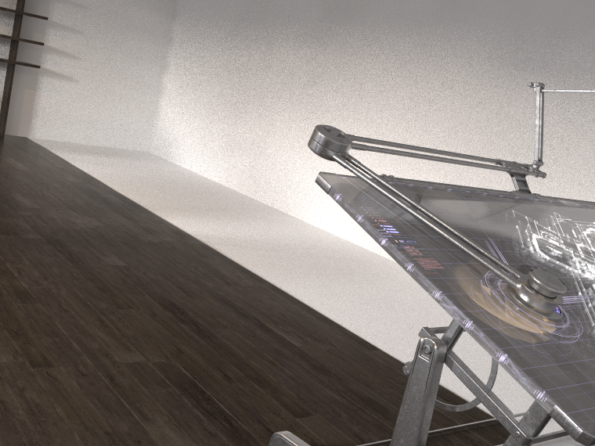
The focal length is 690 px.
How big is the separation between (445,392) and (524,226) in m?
1.09

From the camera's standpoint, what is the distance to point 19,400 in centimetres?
216

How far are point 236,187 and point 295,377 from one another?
4397 mm

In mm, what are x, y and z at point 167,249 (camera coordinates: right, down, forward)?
(-803, 162, 4277)

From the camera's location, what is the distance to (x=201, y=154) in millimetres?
7619

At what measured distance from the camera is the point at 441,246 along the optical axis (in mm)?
1770

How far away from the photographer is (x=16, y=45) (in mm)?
7085

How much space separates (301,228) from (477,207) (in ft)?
12.2

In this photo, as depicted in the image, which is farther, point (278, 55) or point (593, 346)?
point (278, 55)

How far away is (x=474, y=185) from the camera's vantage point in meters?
4.85

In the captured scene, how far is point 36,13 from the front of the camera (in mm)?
7295

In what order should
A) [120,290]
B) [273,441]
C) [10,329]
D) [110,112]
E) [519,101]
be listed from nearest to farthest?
[273,441]
[10,329]
[120,290]
[519,101]
[110,112]

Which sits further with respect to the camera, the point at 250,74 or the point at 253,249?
the point at 250,74

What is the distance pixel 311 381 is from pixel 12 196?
2.90 metres

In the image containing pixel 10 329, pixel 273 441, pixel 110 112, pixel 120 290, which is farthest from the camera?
pixel 110 112

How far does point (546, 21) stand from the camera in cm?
447

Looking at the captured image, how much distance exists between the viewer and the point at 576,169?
14.1 feet

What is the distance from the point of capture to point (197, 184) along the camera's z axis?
6959 mm

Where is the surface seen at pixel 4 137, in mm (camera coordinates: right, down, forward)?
(-3144, -916, 7234)

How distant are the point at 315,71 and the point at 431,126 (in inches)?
57.9

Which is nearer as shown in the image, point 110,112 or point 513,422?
point 513,422

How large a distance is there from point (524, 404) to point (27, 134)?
6.29 meters

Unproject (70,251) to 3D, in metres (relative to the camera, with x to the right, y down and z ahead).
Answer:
(-1.26, 0.16, 3.78)
